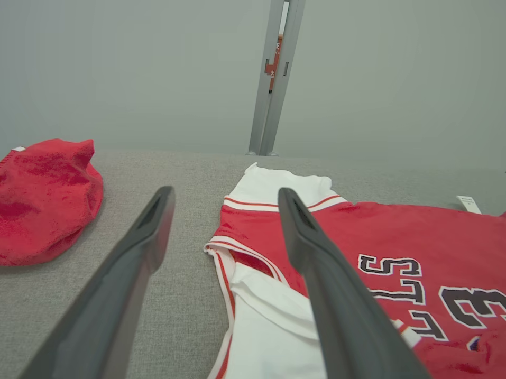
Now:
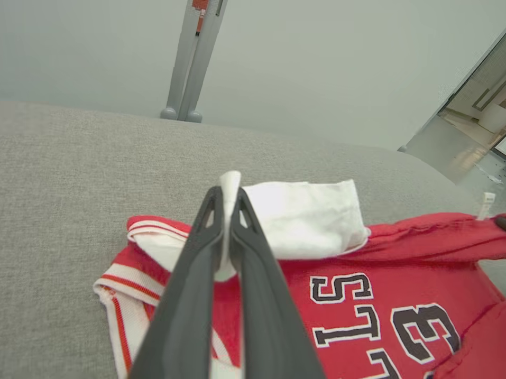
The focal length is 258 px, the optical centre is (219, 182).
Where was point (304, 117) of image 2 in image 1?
[379, 147]
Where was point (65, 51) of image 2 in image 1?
[176, 118]
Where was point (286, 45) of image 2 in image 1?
[349, 87]
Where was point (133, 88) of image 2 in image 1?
[222, 139]
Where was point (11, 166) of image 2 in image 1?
[159, 180]
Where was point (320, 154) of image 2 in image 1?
[383, 172]
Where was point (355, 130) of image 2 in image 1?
[442, 156]
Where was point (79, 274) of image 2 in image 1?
[201, 231]
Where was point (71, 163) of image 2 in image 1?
[190, 179]
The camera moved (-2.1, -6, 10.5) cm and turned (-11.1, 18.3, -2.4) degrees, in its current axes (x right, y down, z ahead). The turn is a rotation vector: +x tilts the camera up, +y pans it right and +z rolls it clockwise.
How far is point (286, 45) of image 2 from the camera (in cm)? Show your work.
Same point in image 1: (349, 87)
Lens distortion: small
Corrected for the turn = (349, 87) rotated by (11.1, -18.3, 2.4) degrees = (269, 43)
Disparity in x = 269 − 286 = -17 px
Pixels from centre = 269 − 219 = 50 px
Depth = (focal length × move right − pixels from centre × move ahead) ÷ disparity = (258 × (-2.1) − 50 × 10.5) ÷ (-17) = (-541.8 − 525) ÷ (-17) = -1066.8 ÷ (-17) = 62.8 cm
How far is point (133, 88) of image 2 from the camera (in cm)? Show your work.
Same point in image 1: (222, 139)
Lens distortion: small
Corrected for the turn = (222, 139) rotated by (11.1, -18.3, 2.4) degrees = (138, 80)
Disparity in y = 80 − 88 = -8 px, too small to triangulate
Depth by eye ≈ 58.5 cm
